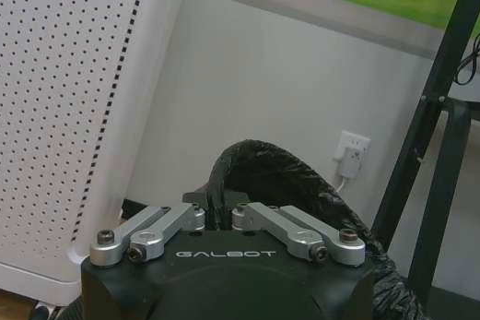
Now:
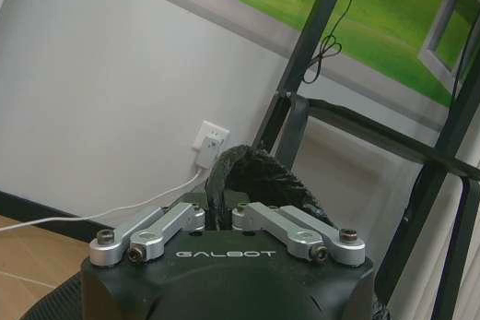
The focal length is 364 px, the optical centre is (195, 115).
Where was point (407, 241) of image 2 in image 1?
out of view
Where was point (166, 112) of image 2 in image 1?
[305, 126]
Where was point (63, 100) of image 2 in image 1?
[208, 124]
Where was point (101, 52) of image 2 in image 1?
[239, 76]
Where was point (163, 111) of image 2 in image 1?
[302, 125]
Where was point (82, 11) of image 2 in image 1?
[219, 42]
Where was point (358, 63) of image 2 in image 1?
out of view
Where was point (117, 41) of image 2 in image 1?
[253, 64]
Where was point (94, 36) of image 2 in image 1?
[231, 63]
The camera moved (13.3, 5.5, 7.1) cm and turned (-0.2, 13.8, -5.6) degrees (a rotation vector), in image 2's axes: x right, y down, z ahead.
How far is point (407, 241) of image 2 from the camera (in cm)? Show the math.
In image 1: out of view, so can't triangulate
Depth ≈ 103.3 cm
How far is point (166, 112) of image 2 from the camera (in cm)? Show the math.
In image 1: (305, 126)
Lens distortion: small
Without the rotation = (305, 126) rotated by (0.2, -13.8, 5.6) degrees = (213, 130)
Shift in x = 213 − 166 = 47 px
Pixels from centre = 213 − 195 = 18 px
Depth = (focal length × move right − pixels from centre × move ahead) / shift = (364 × 13.3 − 18 × 7.1) / 47 = (4841.2 − 127.8) / 47 = 4713.4 / 47 = 100.3 cm
